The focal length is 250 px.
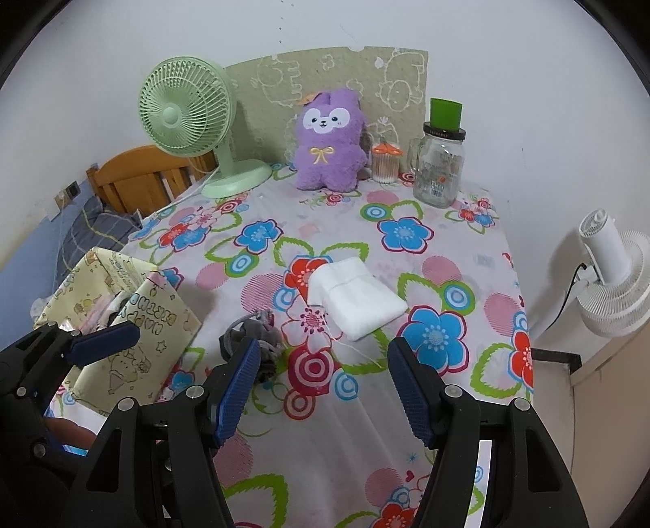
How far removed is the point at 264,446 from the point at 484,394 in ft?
0.680

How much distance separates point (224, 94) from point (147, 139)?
1.884 ft

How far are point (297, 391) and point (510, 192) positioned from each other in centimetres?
58.9

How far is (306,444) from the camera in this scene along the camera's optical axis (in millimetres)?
176

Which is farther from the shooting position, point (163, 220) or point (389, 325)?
point (163, 220)

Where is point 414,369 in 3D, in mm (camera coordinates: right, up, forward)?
(36, -36, 89)

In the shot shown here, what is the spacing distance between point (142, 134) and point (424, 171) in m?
0.903

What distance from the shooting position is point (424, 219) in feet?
1.223

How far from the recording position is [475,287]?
0.273 m

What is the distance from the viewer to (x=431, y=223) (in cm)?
36.6

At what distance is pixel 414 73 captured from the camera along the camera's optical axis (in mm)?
340

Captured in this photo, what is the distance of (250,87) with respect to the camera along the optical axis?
450 mm

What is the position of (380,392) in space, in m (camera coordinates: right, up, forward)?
(0.051, -0.102, 0.203)

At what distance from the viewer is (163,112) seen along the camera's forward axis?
0.989 ft

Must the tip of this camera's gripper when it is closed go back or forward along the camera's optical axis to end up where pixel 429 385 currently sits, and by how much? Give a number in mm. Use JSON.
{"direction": "back", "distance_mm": 51}

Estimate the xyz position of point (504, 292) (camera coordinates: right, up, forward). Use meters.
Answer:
(0.235, -0.019, 0.262)

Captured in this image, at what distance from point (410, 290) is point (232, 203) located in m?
0.372

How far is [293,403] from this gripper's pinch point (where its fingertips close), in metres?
0.109

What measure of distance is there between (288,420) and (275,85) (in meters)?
0.618

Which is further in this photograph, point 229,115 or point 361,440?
point 229,115

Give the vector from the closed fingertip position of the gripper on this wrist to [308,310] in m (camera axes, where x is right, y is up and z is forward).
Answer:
(-0.016, 0.001, 0.139)

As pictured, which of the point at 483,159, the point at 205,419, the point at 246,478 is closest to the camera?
the point at 205,419

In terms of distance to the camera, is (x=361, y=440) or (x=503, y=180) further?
(x=503, y=180)

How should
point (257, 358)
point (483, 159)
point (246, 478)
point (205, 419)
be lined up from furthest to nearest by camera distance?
point (483, 159) → point (246, 478) → point (257, 358) → point (205, 419)

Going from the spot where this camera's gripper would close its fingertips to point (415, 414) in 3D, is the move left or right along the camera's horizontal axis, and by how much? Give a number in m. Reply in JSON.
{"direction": "right", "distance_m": 0.033}

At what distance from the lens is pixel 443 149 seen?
32.3 cm

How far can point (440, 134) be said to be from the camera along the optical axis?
306mm
